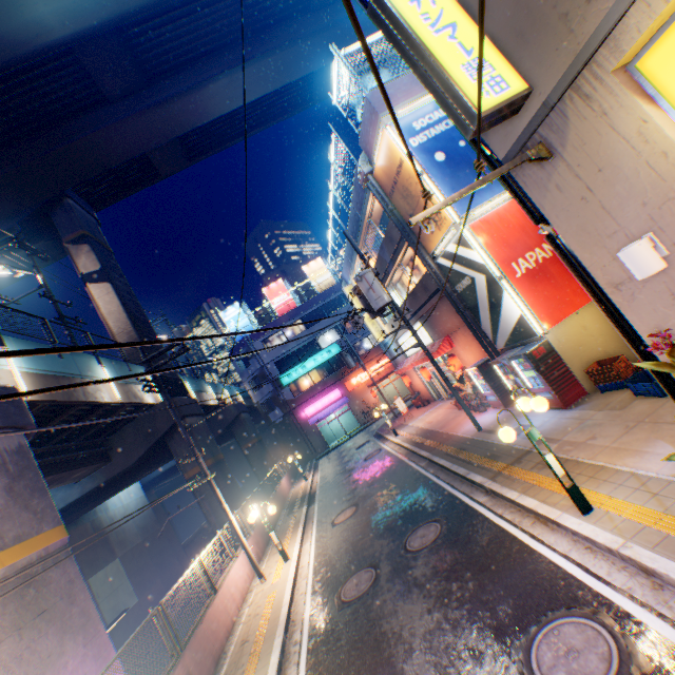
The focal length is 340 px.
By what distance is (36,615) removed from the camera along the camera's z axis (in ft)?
23.0

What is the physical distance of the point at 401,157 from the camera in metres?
12.1

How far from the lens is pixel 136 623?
21.0 metres

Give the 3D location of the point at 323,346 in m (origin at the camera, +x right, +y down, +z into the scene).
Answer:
(-1.69, 1.06, 40.06)

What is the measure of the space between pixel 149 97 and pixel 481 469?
1020 inches

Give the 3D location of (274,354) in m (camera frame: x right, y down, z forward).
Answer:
(-7.26, 2.01, 39.03)

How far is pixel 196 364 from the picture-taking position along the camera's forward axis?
3.90 meters

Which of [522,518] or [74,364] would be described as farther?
[74,364]

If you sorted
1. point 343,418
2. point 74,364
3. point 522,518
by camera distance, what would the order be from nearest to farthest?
point 522,518, point 74,364, point 343,418

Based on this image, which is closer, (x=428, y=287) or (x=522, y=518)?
(x=522, y=518)

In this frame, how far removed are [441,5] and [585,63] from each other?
2201 millimetres

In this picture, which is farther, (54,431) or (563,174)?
(54,431)

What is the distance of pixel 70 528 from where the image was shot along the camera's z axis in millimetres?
20391

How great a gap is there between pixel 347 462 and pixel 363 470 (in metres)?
5.37

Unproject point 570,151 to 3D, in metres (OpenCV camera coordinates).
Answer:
(3.04, -2.43, 4.41)

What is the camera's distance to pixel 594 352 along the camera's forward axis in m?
10.7

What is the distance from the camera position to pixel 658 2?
10.0 feet

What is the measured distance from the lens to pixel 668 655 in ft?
12.0

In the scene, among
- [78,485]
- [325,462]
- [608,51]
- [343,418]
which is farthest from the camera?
[343,418]

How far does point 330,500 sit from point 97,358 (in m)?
13.4

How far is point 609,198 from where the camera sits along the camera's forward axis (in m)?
4.30

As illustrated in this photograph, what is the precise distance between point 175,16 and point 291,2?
7.17 m

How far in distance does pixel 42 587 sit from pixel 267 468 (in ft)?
85.0
